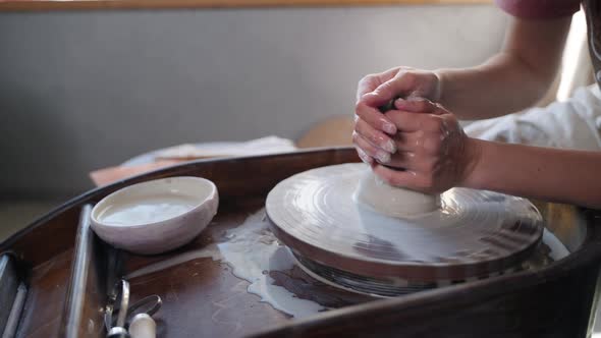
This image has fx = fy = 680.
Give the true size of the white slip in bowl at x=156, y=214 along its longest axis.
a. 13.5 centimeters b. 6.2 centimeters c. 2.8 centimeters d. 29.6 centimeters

a

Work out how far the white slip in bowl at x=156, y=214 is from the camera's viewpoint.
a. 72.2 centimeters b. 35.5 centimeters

a

